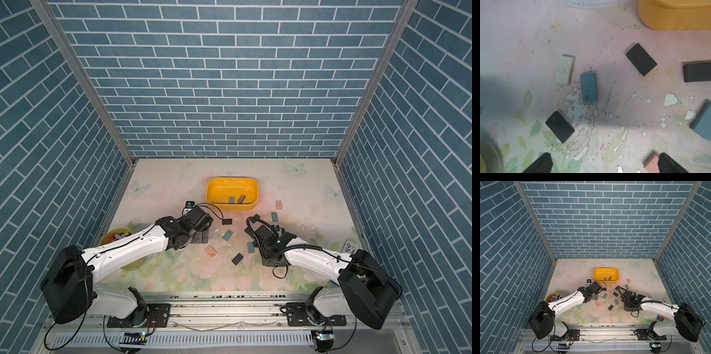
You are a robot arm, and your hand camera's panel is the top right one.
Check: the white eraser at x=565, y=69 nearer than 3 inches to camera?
Nope
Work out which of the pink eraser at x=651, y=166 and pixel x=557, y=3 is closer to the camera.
pink eraser at x=651, y=166
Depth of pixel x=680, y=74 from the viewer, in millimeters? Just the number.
160
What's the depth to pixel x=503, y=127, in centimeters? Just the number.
21.7
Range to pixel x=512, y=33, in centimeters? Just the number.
23.4
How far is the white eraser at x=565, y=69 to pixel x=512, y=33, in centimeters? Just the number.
13.6
